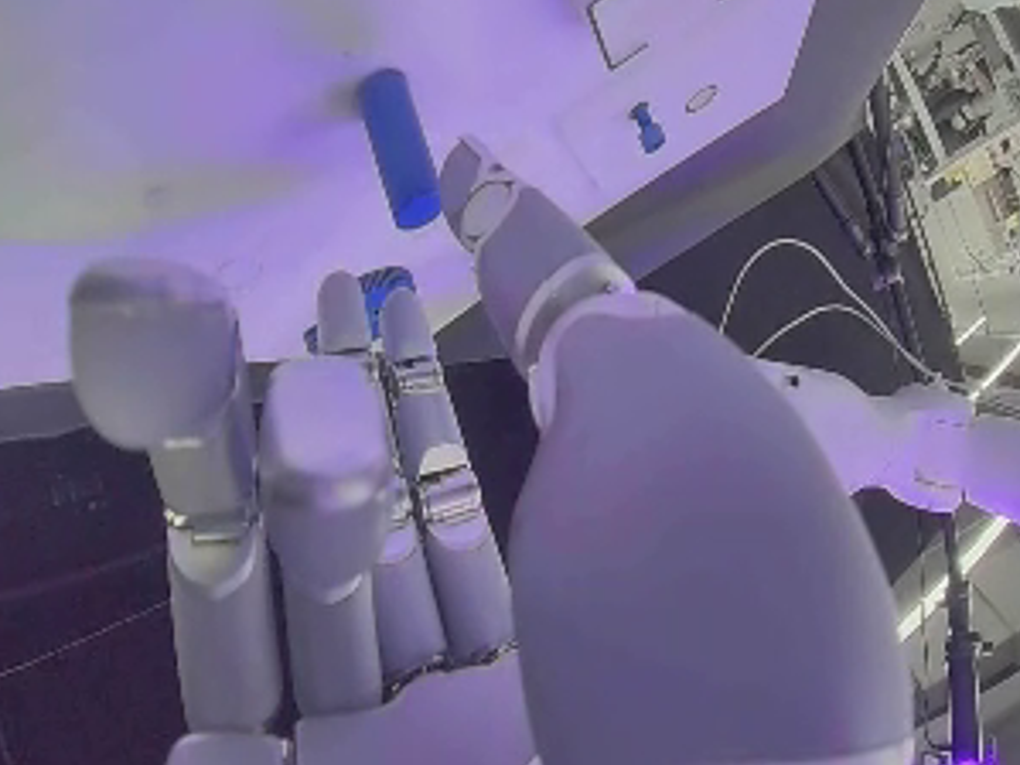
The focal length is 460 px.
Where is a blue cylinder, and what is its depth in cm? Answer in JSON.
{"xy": [387, 100], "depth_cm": 12.5}
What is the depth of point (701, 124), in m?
0.29
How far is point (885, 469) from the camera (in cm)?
38.5
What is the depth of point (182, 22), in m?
0.08
